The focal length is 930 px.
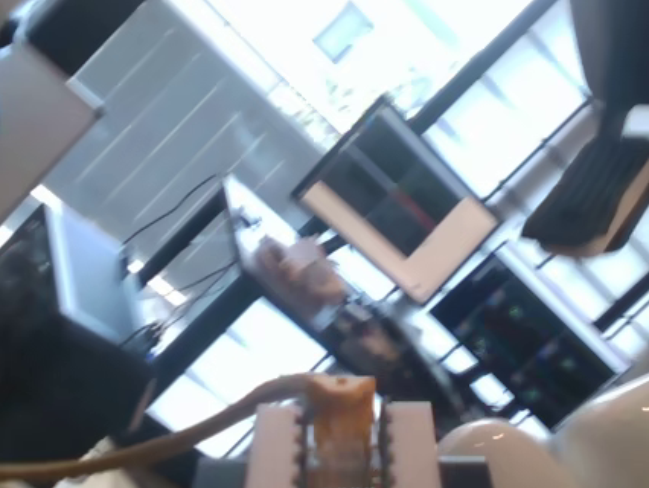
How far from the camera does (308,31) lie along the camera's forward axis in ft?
9.70

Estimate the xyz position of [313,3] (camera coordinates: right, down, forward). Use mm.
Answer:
(-36, -760, 2931)

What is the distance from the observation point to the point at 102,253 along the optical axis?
203.5 cm

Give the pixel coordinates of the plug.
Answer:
(338, 398)

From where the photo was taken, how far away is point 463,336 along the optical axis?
248.4 centimetres

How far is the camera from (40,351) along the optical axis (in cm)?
169.5

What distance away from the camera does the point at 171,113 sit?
3147mm

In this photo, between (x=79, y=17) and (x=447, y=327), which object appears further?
(x=447, y=327)

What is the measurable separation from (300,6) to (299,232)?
0.96 m

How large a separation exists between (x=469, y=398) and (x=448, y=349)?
0.468 ft

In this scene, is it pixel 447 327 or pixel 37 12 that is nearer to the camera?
pixel 37 12

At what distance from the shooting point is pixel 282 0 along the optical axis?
293.8 cm

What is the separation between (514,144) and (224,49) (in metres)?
0.99

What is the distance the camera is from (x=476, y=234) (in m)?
2.35

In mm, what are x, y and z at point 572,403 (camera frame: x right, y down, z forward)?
(677, 435, 2538)

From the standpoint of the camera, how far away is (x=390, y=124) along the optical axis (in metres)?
2.19

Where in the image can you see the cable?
[104,459]

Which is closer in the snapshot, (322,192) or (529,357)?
(322,192)

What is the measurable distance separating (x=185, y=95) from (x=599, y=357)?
1582mm
